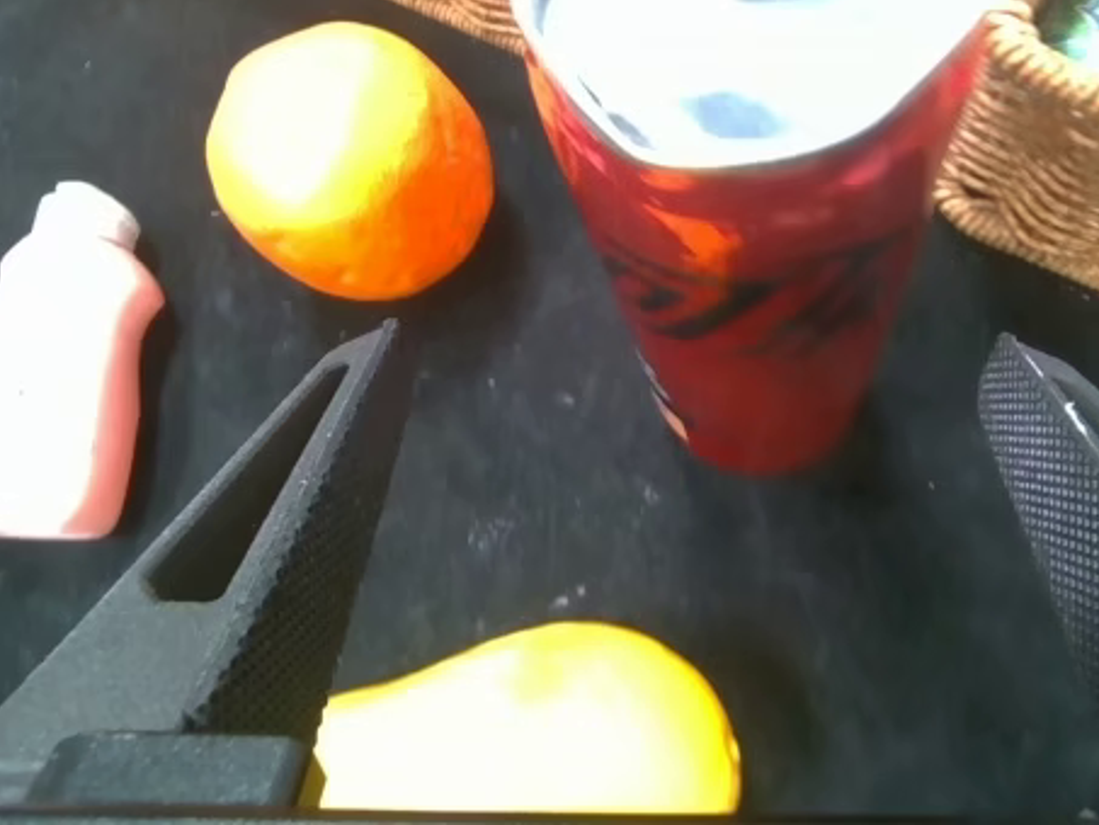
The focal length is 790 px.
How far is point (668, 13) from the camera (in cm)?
8.5
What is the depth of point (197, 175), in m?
0.280
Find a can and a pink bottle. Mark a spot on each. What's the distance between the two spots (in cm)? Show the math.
Can: at (755, 246), depth ≈ 9.4 cm
Pink bottle: at (35, 447), depth ≈ 22.5 cm
Offset in the image plane ≈ 19.0 cm
Depth offset = 22.5 - 9.4 = 13.1 cm
Straight-line distance = √(offset in the image plane² + depth offset²) = √(19.0² + 13.1²) = 23.1 cm
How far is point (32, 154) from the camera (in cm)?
29.7
